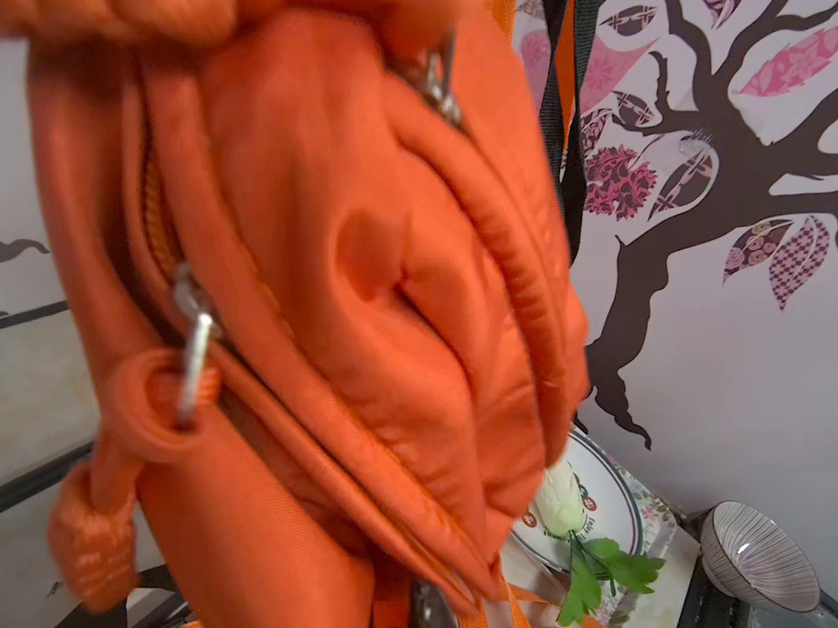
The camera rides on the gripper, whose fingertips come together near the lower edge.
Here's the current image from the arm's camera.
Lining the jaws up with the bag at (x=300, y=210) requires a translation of 0.01 m left and 0.08 m up.
